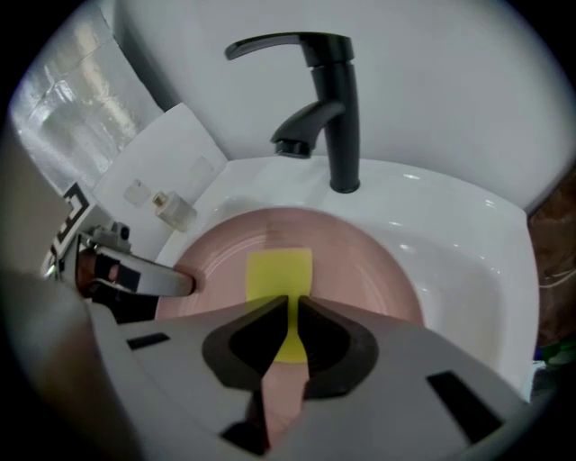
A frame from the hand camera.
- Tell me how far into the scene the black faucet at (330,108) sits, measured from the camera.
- 84 mm, roughly.
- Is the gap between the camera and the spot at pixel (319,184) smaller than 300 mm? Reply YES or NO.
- YES
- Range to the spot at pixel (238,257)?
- The spot at pixel (238,257) sits about 134 mm away.
